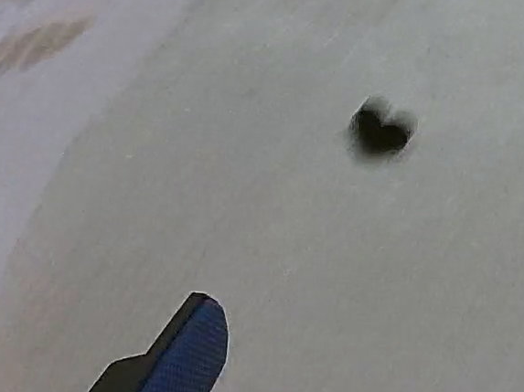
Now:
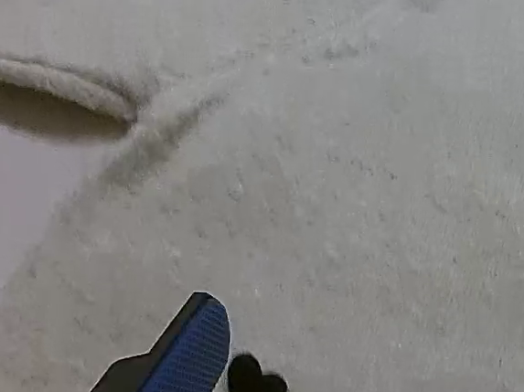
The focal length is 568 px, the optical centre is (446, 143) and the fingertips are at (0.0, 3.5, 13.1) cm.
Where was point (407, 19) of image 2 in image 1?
out of view
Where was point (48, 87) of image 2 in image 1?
out of view
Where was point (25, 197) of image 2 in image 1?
[142, 5]
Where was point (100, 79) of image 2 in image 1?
out of view
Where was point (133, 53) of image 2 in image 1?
out of view
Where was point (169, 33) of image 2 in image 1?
out of view
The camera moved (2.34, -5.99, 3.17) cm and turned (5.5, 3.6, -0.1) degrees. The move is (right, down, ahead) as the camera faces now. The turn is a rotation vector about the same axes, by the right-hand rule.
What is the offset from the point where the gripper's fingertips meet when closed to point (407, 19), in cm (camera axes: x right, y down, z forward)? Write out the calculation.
Match in image 1: out of view, so can't triangulate
Depth: about 27.8 cm
Right of the camera = (x - centre x) * depth / focal length = (407 - 446) * 27.8 / 568 = -1.9 cm
Down from the camera = (y - centre y) * depth / focal length = (19 - 143) * 27.8 / 568 = -6.1 cm
From the fingertips = (right, down, depth) - fingertips = (-1.9, -6.1, 27.8) - (0.0, 3.5, 13.1) = (-1.9, -9.6, 14.7) cm
If I closed now, would that point be between the fingertips? no
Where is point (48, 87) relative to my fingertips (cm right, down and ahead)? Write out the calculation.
Match in image 1: out of view, so can't triangulate
Depth: about 19.9 cm
Right of the camera: about -17.1 cm
Down from the camera: about -2.4 cm
From the fingertips = (right, down, depth) - fingertips = (-17.1, -2.4, 19.9) - (0.0, 3.5, 13.1) = (-17.1, -5.9, 6.8) cm
If I closed now, would that point be between the fingertips? no
